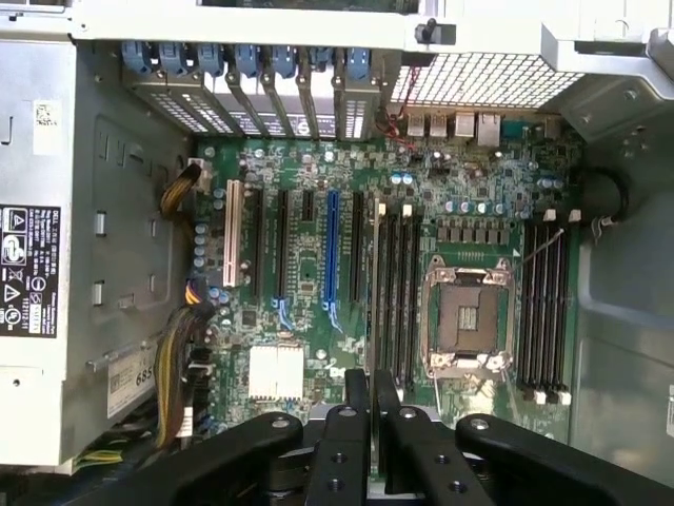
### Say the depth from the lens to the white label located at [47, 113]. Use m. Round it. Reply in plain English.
The estimated depth of the white label located at [47, 113] from the camera is 0.20m.

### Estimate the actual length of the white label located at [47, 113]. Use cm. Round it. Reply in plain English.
The longest measurement of the white label located at [47, 113] is around 3cm.

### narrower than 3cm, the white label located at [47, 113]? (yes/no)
yes

